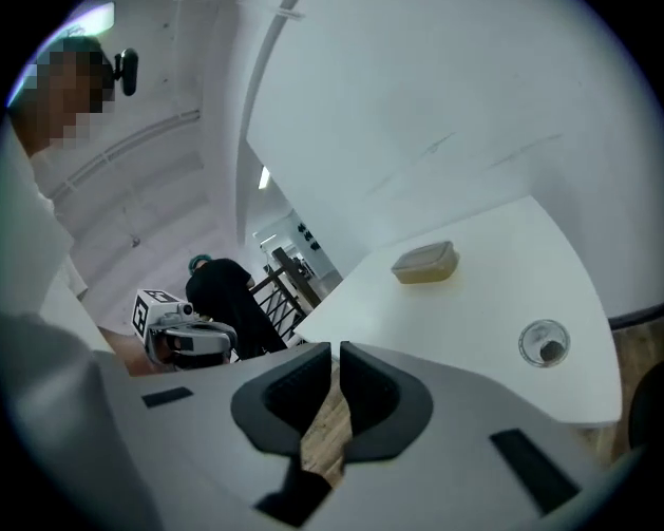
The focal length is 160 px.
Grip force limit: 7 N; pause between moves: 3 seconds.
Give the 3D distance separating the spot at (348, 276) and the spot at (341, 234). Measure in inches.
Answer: ~13 in
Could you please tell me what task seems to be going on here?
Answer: Someone seems to be using a gripper near a white table, perhaps to handle the items on it.
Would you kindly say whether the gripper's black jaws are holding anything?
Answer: No, the black jaws are empty, with nothing held between them.
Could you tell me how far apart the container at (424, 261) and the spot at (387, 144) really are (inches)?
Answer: ~20 in
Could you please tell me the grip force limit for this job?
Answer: It is 7 N.
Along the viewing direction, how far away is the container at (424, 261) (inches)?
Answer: ~14 in
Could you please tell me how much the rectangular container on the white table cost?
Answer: I'm sorry, but the photo doesn't show what the container cost, so I can't tell.
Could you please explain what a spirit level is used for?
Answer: A spirit level is used to check whether a surface is perfectly horizontal or vertical.
